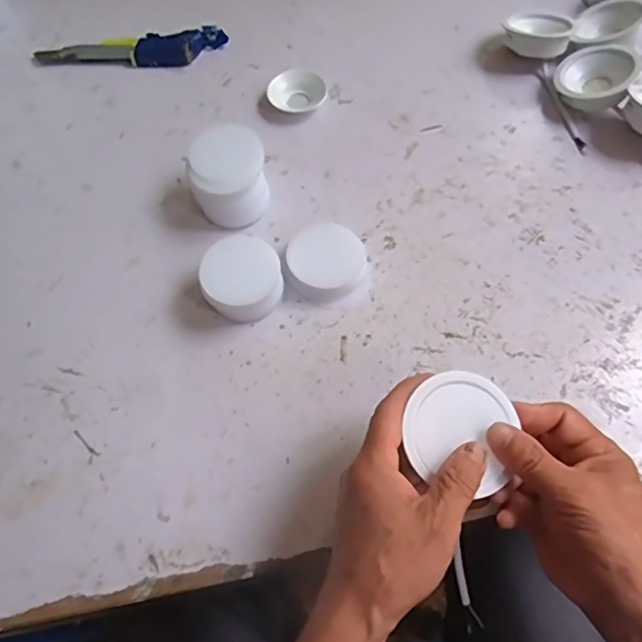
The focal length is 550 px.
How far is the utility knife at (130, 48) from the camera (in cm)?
56.5
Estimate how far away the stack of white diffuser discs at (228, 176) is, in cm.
45.8
